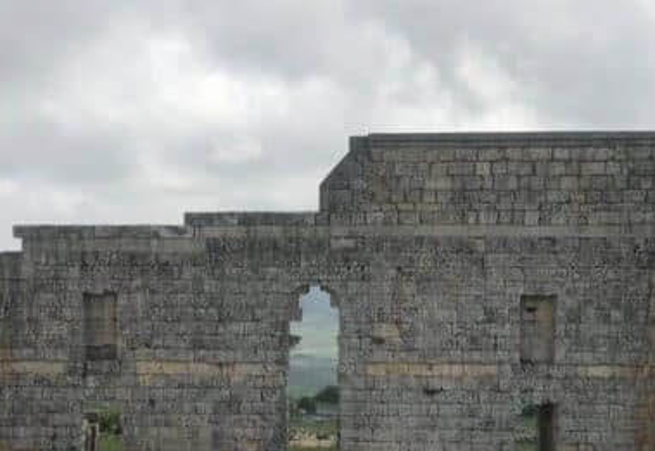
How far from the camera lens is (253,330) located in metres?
22.3

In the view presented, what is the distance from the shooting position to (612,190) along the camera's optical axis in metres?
22.8

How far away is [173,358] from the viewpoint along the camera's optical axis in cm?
2215

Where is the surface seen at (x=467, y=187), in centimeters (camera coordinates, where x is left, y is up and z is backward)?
(-310, 83, -2262)

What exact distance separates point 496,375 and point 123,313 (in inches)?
337

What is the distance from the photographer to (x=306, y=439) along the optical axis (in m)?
33.0

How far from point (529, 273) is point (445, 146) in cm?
343

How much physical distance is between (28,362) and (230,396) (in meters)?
4.78

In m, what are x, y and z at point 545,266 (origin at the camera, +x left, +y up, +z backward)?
(-4.84, -0.95, -22.66)

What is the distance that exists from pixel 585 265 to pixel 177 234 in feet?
30.2

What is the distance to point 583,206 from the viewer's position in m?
22.8

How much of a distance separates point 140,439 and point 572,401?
9.80 m

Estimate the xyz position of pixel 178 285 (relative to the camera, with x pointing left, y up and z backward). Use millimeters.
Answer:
(3383, -1376, -22321)

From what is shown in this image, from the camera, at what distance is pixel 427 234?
22535mm

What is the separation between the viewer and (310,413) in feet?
149

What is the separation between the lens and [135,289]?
2233 cm

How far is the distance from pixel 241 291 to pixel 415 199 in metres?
4.43

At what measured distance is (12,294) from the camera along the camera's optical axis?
22.4m
